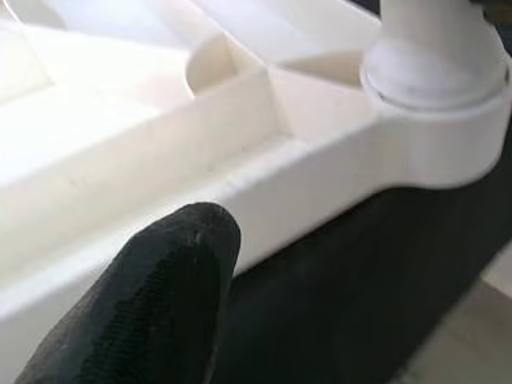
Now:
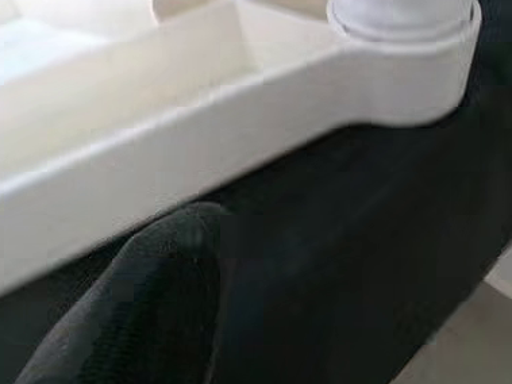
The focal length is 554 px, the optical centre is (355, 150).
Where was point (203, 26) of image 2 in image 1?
[236, 95]
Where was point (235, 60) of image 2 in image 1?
[268, 124]
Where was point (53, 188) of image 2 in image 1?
hidden
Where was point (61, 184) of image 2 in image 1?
hidden
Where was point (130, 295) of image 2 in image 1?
on the gripper
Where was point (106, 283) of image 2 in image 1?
on the gripper
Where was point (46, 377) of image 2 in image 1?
on the gripper
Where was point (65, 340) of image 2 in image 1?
on the gripper
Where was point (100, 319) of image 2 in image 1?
on the gripper
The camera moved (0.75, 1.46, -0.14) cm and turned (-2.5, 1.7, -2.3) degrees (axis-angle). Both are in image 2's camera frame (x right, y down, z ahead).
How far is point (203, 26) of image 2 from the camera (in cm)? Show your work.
In image 1: (236, 95)
Lens distortion: small
Corrected for the turn = (236, 95) rotated by (2.5, -1.7, 2.3) degrees = (221, 65)
Parallax in y = 65 - 26 = 39 px
Pixels from centre = 65 - 150 = -85 px
Depth = (focal length × move down - pixels from centre × move ahead) / parallax = (554 × 1.46 - (-85) × (-0.14)) / 39 = (808.84 - 11.9) / 39 = 796.94 / 39 = 20.4 cm
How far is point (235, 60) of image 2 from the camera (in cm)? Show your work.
In image 1: (268, 124)
Lens distortion: small
Corrected for the turn = (268, 124) rotated by (2.5, -1.7, 2.3) degrees = (252, 96)
Parallax in y = 96 - 60 = 36 px
Pixels from centre = 96 - 150 = -54 px
Depth = (focal length × move down - pixels from centre × move ahead) / parallax = (554 × 1.46 - (-54) × (-0.14)) / 36 = (808.84 - 7.56) / 36 = 801.28 / 36 = 22.3 cm
